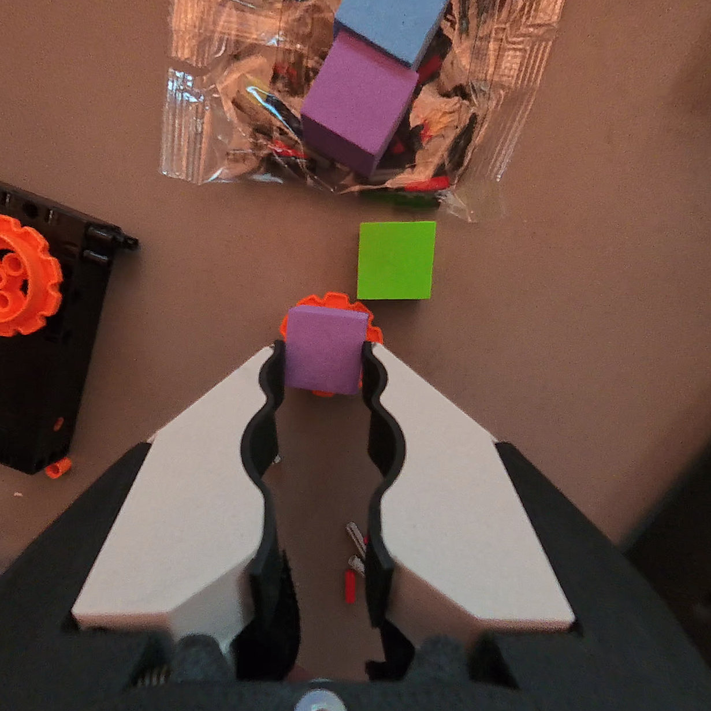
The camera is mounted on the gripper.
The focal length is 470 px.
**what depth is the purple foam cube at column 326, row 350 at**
14.7 centimetres

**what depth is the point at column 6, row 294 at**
15.3 centimetres

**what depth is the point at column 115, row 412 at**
19.7 centimetres

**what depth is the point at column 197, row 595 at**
6.1 centimetres

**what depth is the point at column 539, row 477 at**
8.6 centimetres

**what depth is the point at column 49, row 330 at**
16.6 centimetres

